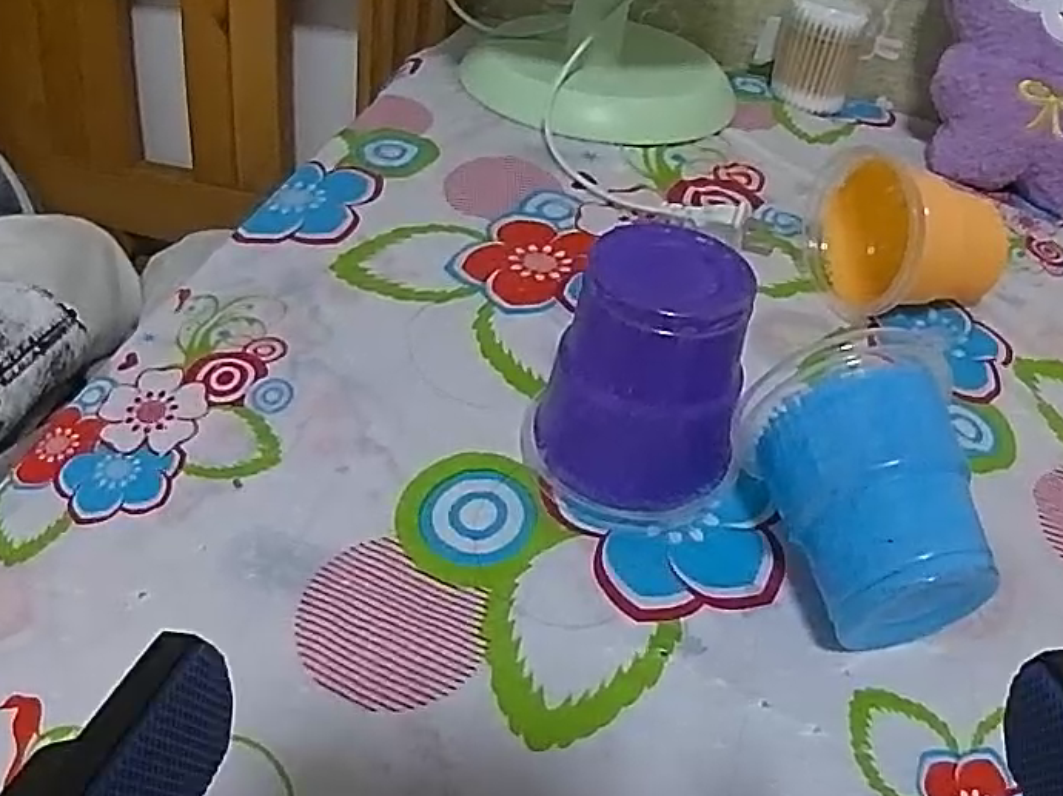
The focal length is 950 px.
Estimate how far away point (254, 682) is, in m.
0.243
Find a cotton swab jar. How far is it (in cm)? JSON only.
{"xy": [828, 50], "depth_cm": 59.1}
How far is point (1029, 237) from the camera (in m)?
0.529
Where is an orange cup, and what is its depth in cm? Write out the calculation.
Location: (912, 231)
Endpoints: (915, 165), (915, 307)
Span in pixels = 307 - 165 = 142 px
Physical span ≈ 6.4 cm
Distance from the camera = focal length * physical span / span in pixels = 950 * 6.4 / 142 = 42.8 cm
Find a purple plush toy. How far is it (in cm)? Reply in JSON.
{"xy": [1043, 54], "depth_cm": 51.3}
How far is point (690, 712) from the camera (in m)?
0.260
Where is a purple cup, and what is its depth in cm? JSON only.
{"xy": [646, 377], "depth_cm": 28.3}
